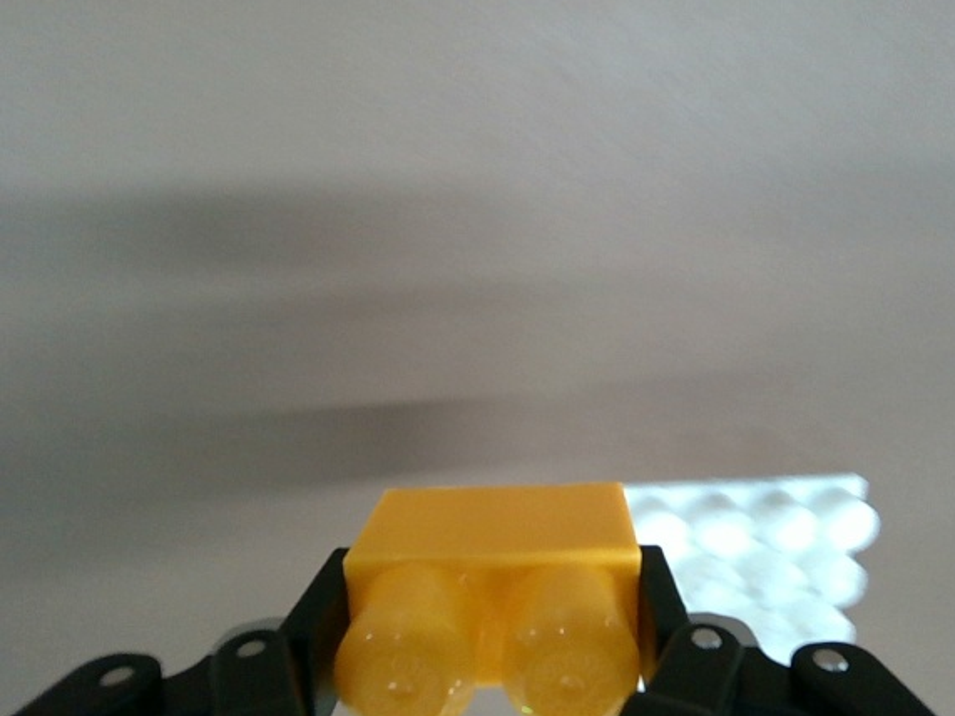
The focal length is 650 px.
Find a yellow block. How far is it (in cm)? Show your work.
Position in the image: (492, 584)
Edges: (350, 603), (636, 603)
Size in the image = 636 - 350 = 286 px
Actual size: about 6.1 cm
Depth = focal length * actual size / size in the image = 650 * 6.1 / 286 = 13.9 cm
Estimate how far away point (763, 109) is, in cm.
26.5
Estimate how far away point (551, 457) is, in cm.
29.0
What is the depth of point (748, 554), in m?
0.294
